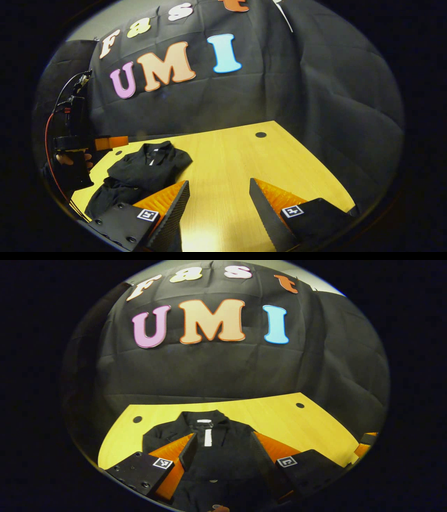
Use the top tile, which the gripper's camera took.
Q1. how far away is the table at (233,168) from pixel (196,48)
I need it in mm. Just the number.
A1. 759

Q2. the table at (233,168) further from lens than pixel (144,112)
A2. No

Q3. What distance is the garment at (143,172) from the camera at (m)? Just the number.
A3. 0.345

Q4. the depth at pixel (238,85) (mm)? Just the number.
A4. 718

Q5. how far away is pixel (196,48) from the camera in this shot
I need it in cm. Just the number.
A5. 64.5

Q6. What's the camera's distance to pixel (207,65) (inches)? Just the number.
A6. 27.0

